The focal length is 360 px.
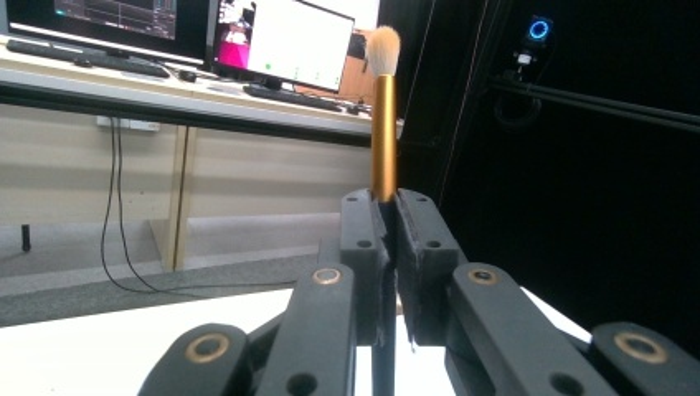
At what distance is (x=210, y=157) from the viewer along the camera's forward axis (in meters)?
1.36

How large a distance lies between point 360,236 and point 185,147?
1357mm

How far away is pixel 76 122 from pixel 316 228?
1252mm

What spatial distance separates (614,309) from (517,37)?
3.139 ft

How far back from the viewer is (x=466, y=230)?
5.045ft

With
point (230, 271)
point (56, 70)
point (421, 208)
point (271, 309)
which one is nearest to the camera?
point (421, 208)

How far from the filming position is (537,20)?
4.057 feet

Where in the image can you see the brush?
[382, 124]

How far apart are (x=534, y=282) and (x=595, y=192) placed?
38.1cm

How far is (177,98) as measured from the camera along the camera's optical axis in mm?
1108

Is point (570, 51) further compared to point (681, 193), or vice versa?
point (570, 51)

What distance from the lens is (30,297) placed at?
1161mm

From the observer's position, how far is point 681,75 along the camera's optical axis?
0.92 meters

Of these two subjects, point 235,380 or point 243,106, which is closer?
point 235,380

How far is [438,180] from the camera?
4.868 feet

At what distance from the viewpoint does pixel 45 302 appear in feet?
3.80

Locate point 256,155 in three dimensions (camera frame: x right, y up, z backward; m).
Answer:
(-0.386, 0.171, -1.467)

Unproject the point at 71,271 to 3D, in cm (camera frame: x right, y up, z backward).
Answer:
(-103.0, -27.3, -131.0)
